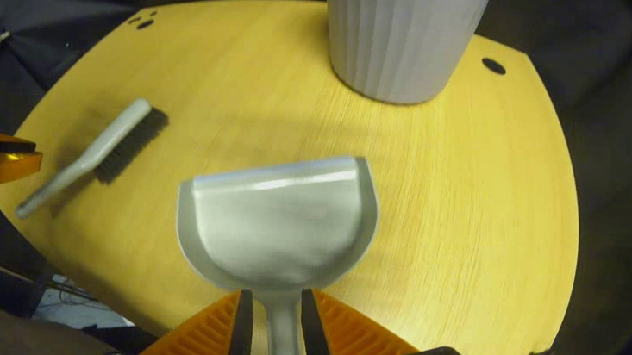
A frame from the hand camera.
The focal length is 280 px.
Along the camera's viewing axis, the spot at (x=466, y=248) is 0.273 m out.
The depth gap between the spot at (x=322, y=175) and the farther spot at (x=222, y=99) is 0.078 m.
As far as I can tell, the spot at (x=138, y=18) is 0.567 m from the camera.
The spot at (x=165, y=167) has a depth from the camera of 0.318 m.
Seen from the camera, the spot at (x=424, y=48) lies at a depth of 0.252 m.
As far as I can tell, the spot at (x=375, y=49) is 0.278 m from the camera.
